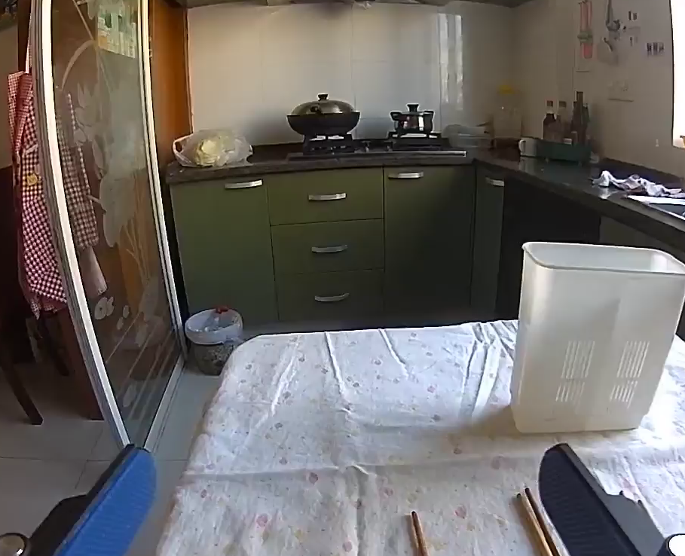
Q: Measure the straight-line distance from the surface at x=663, y=24 to the surface at x=598, y=303. Report lengths in centimeters.
A: 165.2
Q: Measure the straight-line distance from the surface at x=71, y=447 to the surface at x=567, y=459. Report lengths in centimeters.
A: 173.7
Q: Measure the straight-line distance from the surface at x=43, y=294 to the surface at x=81, y=258. Report lengths in centimeters.
A: 35.8
